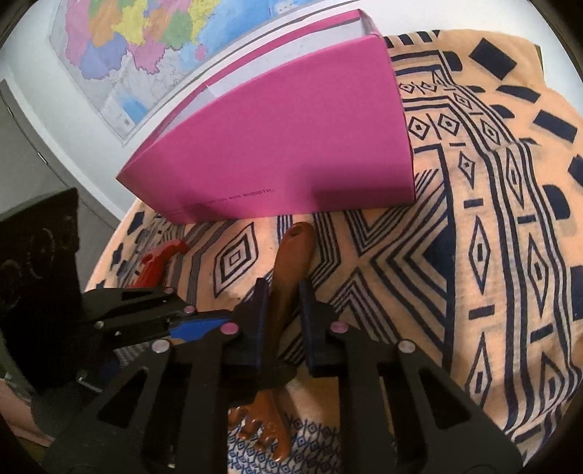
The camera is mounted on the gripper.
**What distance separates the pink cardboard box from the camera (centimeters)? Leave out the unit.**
10.0

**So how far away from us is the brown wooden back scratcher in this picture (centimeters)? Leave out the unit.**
13.6

